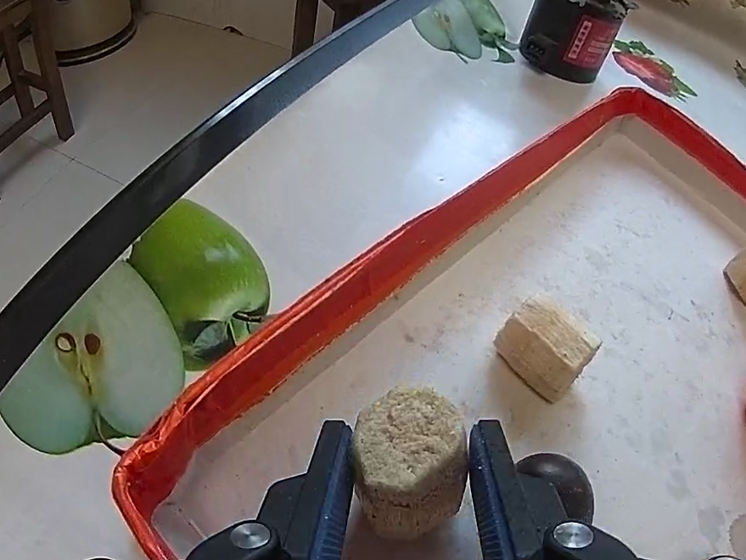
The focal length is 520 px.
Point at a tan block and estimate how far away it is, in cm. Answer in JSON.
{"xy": [408, 472], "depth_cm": 10.4}
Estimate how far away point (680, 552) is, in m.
0.141
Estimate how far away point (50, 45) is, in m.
0.989
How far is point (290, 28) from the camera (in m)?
1.539
